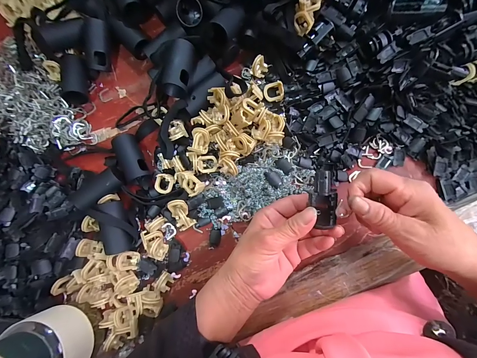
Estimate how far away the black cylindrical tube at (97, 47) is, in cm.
31.5
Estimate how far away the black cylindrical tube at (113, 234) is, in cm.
28.1
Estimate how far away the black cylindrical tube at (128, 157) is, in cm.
30.5
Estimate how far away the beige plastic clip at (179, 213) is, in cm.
29.2
